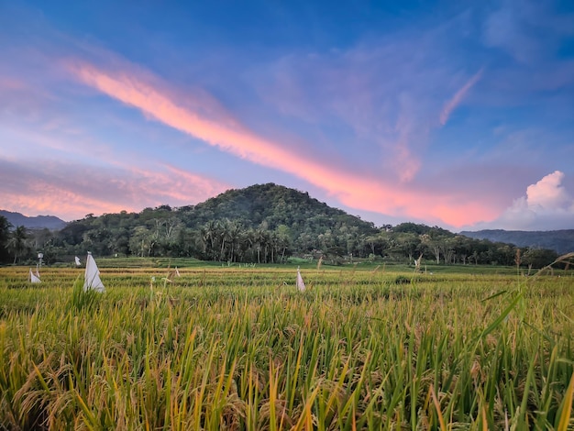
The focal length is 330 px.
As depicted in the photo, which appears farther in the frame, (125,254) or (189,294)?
(125,254)

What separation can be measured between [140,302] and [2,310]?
322 cm

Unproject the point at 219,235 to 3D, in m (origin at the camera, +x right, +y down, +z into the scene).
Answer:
(-14.70, 4.30, 71.44)

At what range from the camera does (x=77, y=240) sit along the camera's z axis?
64.7 metres

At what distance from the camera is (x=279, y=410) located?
149cm

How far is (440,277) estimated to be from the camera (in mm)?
27922

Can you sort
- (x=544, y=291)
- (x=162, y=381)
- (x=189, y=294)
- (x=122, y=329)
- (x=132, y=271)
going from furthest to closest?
(x=132, y=271) > (x=544, y=291) > (x=189, y=294) > (x=122, y=329) > (x=162, y=381)

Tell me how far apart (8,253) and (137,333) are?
50.4 m

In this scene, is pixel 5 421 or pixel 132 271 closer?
pixel 5 421

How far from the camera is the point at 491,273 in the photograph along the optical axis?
4009cm

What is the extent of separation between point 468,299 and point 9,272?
1374 inches

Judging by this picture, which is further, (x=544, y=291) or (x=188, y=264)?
(x=188, y=264)

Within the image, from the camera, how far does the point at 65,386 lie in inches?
91.8

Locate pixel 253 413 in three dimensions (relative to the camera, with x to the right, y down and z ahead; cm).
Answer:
(-13, 76, 127)

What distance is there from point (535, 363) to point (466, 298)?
6430mm

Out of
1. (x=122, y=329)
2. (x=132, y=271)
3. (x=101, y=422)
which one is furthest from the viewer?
(x=132, y=271)

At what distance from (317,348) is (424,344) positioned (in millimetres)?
673

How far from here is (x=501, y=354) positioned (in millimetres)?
2312

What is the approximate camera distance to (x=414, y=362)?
8.25 ft

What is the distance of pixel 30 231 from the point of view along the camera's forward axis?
5244 cm

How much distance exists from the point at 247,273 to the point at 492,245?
61349mm

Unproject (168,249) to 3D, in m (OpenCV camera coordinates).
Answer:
(-24.81, 7.18, 68.44)

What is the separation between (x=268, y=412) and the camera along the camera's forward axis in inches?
56.2
